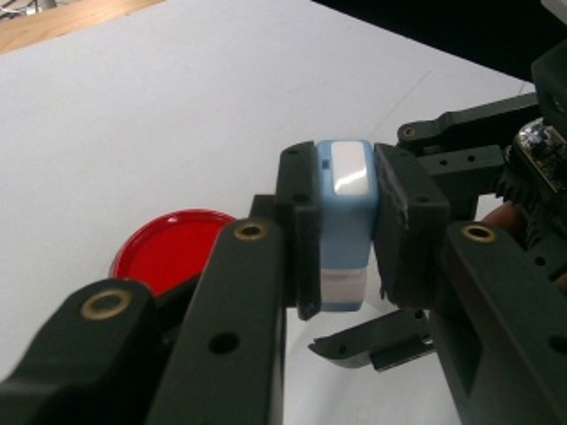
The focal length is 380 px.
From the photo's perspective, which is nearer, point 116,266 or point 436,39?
point 116,266

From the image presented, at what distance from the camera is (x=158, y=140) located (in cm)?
29.0

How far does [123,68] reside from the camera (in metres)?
0.359

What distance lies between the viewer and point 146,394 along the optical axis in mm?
63

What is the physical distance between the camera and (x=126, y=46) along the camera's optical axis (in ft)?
1.266

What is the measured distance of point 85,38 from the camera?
392 mm

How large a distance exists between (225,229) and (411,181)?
0.147 ft

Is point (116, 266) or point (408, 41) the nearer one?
point (116, 266)

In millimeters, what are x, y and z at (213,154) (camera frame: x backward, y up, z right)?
(-284, 42, -50)

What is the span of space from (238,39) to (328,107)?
0.149 m

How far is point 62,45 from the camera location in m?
0.379

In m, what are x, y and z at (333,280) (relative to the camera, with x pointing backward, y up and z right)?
(-0.115, -0.021, 0.015)

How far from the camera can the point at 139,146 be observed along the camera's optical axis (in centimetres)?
28.4

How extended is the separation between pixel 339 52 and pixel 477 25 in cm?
27.6

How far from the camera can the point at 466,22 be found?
0.542 meters

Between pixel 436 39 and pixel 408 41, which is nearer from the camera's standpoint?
pixel 408 41

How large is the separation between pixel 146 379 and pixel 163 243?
0.153m
